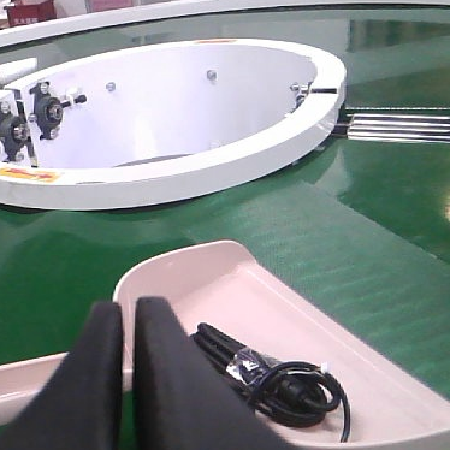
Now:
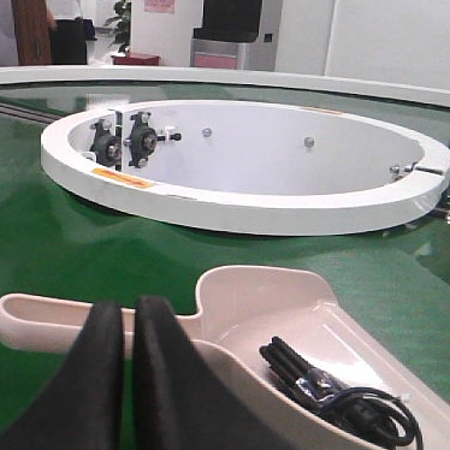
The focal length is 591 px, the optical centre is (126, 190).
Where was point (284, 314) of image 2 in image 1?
[209, 287]
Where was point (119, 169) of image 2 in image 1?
[31, 148]
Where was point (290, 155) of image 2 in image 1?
[196, 92]
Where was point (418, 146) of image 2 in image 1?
[310, 62]
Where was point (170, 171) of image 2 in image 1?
[83, 134]
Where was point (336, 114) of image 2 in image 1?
[231, 42]
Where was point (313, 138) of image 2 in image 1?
[214, 71]
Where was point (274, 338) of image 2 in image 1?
[200, 325]
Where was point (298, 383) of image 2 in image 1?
[229, 370]
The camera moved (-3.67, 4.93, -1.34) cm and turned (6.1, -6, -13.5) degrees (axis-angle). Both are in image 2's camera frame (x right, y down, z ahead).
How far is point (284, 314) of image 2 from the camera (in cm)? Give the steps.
Match in image 1: (209, 287)
Lens distortion: small
Without the rotation = (209, 287) rotated by (-6.1, 6, 13.5) degrees = (242, 380)
Shift in y = 380 − 314 = 66 px
Pixels from centre = 380 − 190 = 190 px
Depth = (focal length × move down − pixels from centre × move ahead) ÷ shift = (591 × 4.93 − 190 × (-1.34)) ÷ 66 = (2913.63 − (-254.6)) ÷ 66 = 3168.23 ÷ 66 = 48.0 cm
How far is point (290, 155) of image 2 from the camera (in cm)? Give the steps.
Match in image 1: (196, 92)
Lens distortion: small
Without the rotation = (196, 92) rotated by (-6.1, 6, 13.5) degrees = (272, 180)
Shift in y = 180 − 155 = 25 px
Pixels from centre = 180 − 190 = -10 px
Depth = (focal length × move down − pixels from centre × move ahead) ÷ shift = (591 × 4.93 − (-10) × (-1.34)) ÷ 25 = (2913.63 − 13.4) ÷ 25 = 2900.23 ÷ 25 = 116.0 cm
